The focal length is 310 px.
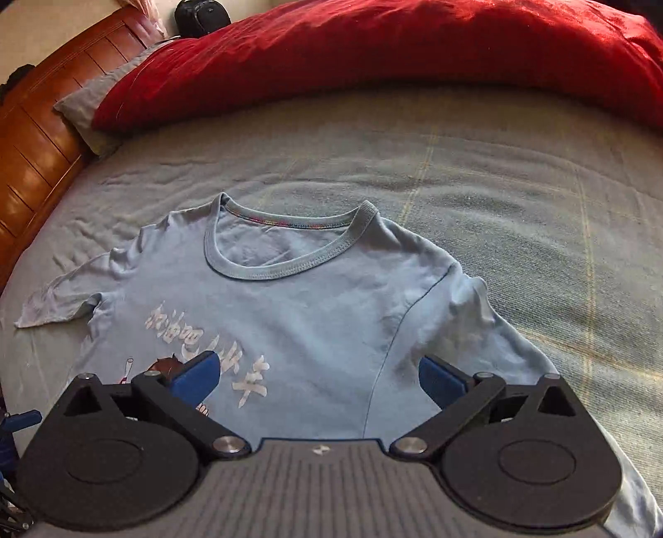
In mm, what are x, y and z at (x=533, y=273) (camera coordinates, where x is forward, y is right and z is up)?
(186, 144, -1)

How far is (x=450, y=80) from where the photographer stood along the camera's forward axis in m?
0.359

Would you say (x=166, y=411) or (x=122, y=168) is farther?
(x=122, y=168)

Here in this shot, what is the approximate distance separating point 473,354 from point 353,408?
0.079 metres

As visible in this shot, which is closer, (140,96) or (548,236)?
(548,236)

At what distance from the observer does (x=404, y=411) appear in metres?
0.159

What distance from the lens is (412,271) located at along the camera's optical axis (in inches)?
8.59

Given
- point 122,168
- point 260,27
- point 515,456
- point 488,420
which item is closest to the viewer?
point 515,456

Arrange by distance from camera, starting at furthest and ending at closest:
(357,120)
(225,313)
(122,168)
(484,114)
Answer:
1. (122,168)
2. (357,120)
3. (484,114)
4. (225,313)

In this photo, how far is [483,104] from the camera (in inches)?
12.63

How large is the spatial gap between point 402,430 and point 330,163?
0.281 m

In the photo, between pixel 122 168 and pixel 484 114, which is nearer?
pixel 484 114

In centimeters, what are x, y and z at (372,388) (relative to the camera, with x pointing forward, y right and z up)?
(17.3, 2.5, -7.1)

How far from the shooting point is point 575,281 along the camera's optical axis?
0.172m

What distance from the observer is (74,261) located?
44.0 cm

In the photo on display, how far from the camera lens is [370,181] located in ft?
0.964

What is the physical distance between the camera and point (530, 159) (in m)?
0.249

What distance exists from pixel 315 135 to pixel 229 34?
0.564m

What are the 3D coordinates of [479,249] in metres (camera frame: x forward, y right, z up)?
(0.212, 0.110, 0.016)

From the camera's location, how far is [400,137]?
32.5 centimetres

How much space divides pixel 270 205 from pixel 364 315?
17.3 cm

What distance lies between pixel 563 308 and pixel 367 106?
0.355m

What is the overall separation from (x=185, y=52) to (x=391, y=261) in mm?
893
